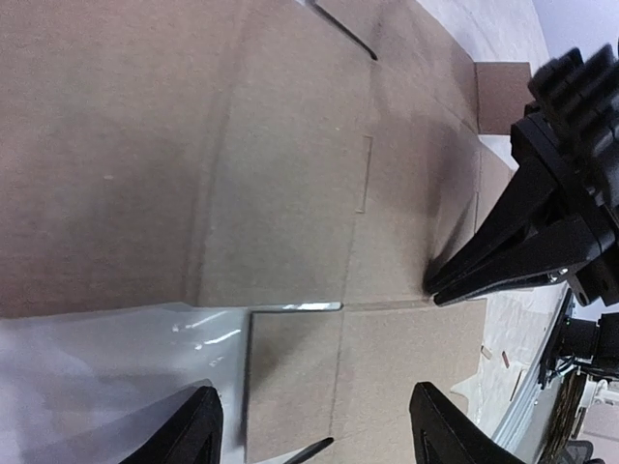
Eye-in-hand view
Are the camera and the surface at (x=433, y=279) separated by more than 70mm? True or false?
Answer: True.
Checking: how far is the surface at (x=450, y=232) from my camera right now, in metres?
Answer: 0.177m.
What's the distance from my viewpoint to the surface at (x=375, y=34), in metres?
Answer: 0.136m.
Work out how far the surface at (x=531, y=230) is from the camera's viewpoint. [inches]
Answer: 5.3in.
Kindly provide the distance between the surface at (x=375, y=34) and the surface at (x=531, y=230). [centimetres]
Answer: 11.5cm.
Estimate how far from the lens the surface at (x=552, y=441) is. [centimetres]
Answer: 58.7cm.
